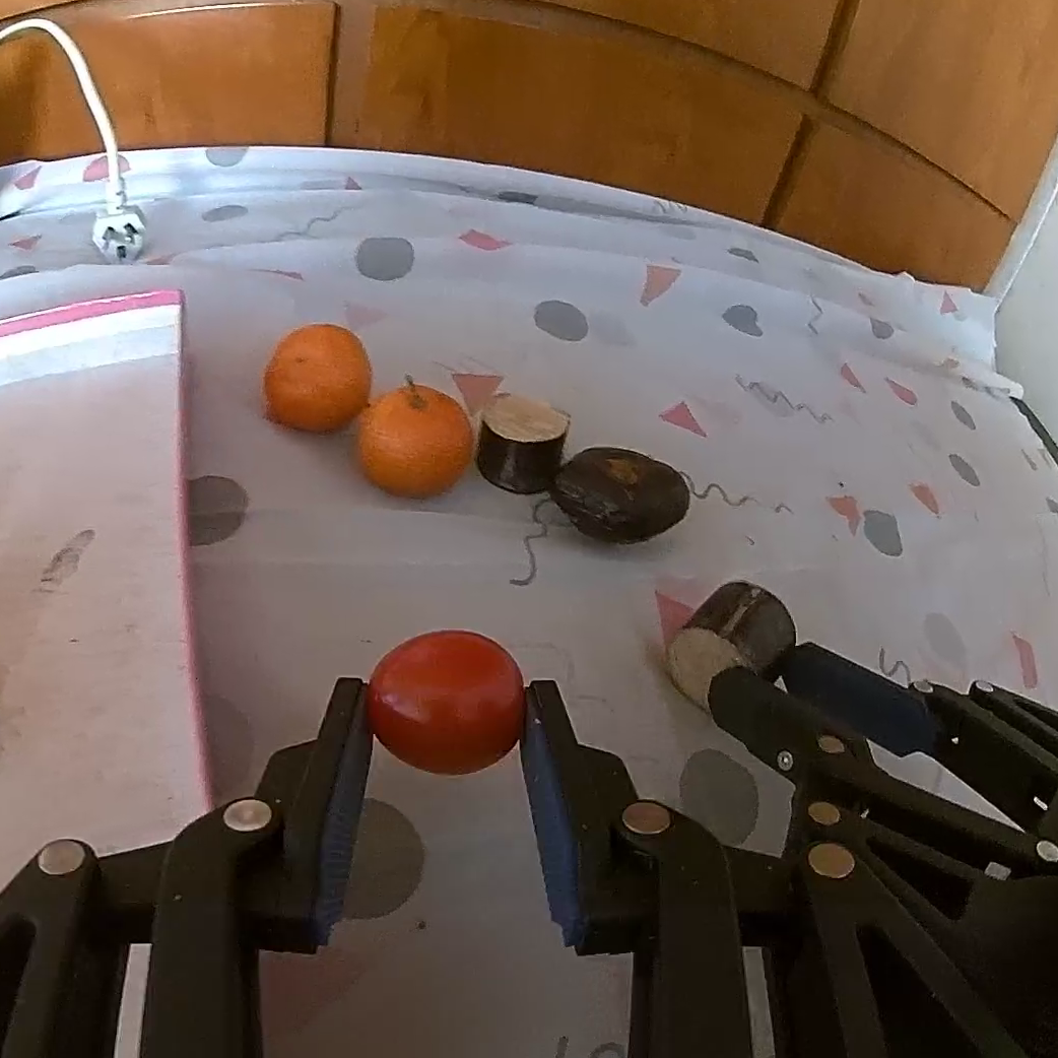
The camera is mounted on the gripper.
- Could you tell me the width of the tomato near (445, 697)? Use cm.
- About 3.0 centimetres
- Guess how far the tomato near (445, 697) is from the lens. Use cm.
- About 11.0 centimetres
